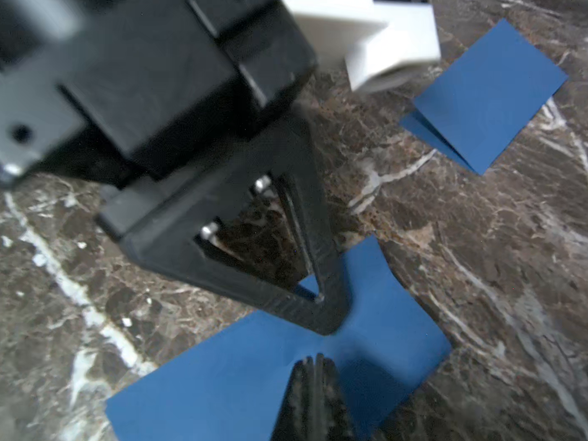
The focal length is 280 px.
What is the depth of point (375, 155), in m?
0.179
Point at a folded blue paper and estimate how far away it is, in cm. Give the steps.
Pixel: (486, 98)
Opposite edges: (448, 68), (519, 131)
Apparent span = sqrt((519 - 448)^2 + (131 - 68)^2) = 95 px
Physical span: about 6.0 cm
Depth = focal length * physical span / apparent span = 280 * 6.0 / 95 = 17.7 cm
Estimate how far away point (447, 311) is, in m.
0.128
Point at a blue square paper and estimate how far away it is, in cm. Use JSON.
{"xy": [225, 386], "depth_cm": 11.0}
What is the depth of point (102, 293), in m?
0.140
